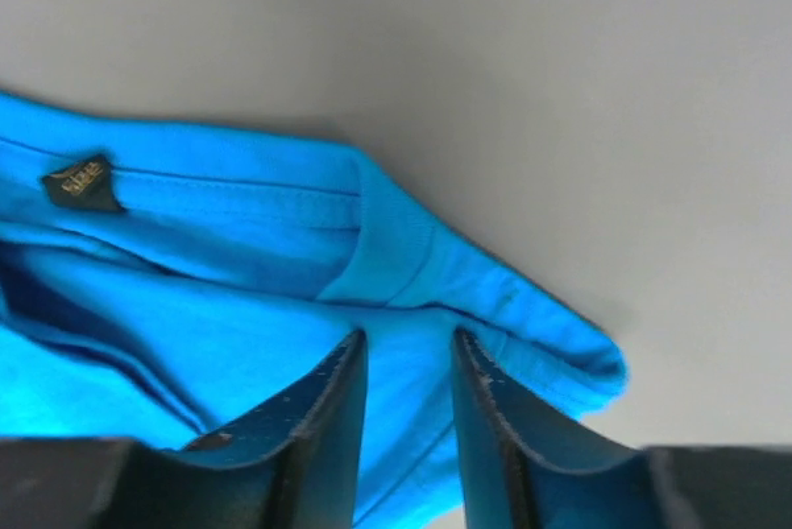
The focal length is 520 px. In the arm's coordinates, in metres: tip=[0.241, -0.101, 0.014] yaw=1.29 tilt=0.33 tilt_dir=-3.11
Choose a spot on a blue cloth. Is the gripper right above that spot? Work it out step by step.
Blue cloth: pixel (160, 317)
Going straight down, the gripper lands at: (408, 342)
Offset right in the picture ≈ -0.072 m
Offset up in the picture ≈ 0.006 m
Picture right, in the arm's axes = (cos(yaw), sin(yaw)) = (cos(1.29), sin(1.29)) = (0.277, 0.961)
Picture up, in the arm's axes = (-sin(yaw), cos(yaw)) = (-0.961, 0.277)
Move = offset right × picture right + offset up × picture up = -0.072 × (0.277, 0.961) + 0.006 × (-0.961, 0.277) = (-0.026, -0.068) m
New position = tip + move = (0.241, -0.101) + (-0.026, -0.068) = (0.215, -0.169) m
Length of the move = √((-0.026)² + (-0.068)²) = 0.073 m
Lined up (within 0.02 m)? 0.073 ≥ 0.02, so no
